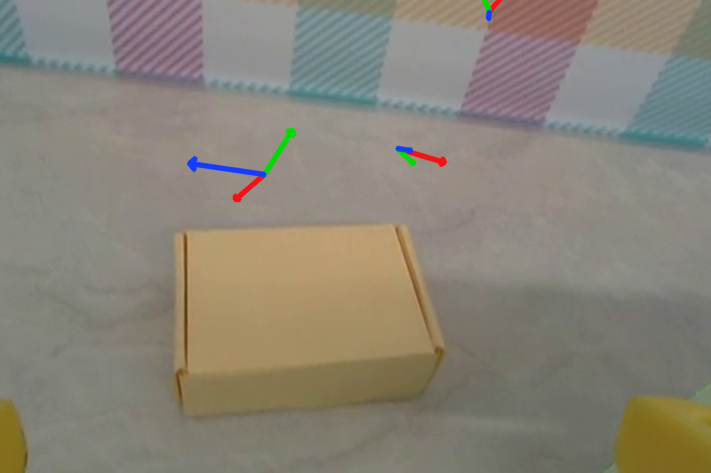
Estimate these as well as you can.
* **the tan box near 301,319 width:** 15.2 cm
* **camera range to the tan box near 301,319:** 34.4 cm
